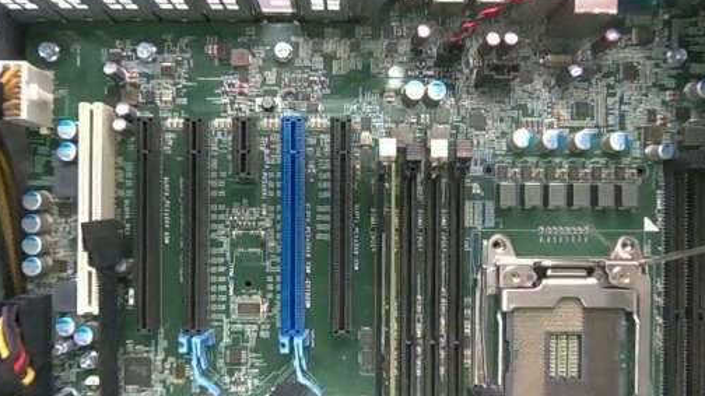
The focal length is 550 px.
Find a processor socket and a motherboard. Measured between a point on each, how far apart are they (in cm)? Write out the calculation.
Processor socket: at (571, 316), depth ≈ 23.4 cm
Motherboard: at (382, 218), depth ≈ 23.5 cm
Difference in the image plane ≈ 9.1 cm
Depth difference = 23.5 - 23.4 = 0.1 cm
Distance = √(difference in the image plane² + depth difference²) = √(9.1² + 0.1²) = 9.1 cm
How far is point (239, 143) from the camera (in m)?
0.23
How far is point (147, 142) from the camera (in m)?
0.23
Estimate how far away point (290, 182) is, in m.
0.23
